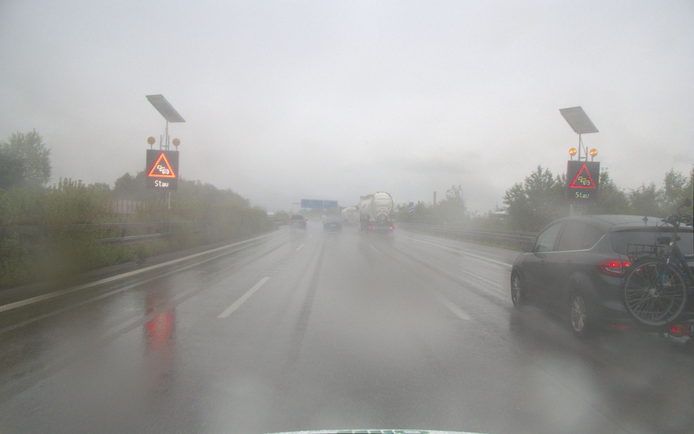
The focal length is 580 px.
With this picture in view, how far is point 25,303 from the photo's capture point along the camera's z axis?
10.1 m

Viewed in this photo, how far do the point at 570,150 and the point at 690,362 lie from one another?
869 inches

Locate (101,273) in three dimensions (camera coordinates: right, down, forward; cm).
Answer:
(-663, 150, 1539)

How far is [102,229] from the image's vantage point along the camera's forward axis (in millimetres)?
16927

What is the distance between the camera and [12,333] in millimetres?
11536

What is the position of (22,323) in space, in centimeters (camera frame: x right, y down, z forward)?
(-644, 204, 1140)

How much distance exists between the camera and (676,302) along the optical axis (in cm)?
607

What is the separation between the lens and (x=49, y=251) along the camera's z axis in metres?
13.3

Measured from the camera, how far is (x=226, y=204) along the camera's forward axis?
39.3 metres

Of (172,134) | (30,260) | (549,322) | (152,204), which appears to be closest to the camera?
(549,322)

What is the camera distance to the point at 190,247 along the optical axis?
25.6 meters

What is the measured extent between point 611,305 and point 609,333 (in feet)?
1.08

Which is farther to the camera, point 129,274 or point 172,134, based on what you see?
point 172,134

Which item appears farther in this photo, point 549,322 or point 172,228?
point 172,228

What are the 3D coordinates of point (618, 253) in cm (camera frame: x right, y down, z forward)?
(292, 42, 641)

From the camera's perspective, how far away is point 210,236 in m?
30.0

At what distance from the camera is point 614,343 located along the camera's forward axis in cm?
667

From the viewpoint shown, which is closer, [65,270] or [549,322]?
[549,322]

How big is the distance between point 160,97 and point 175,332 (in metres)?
10.2

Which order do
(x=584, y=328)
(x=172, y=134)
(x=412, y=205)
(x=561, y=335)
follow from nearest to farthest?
(x=561, y=335), (x=584, y=328), (x=172, y=134), (x=412, y=205)

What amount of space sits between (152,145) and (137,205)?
4.82 metres

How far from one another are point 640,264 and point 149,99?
2476 centimetres

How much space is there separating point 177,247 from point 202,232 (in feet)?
17.8
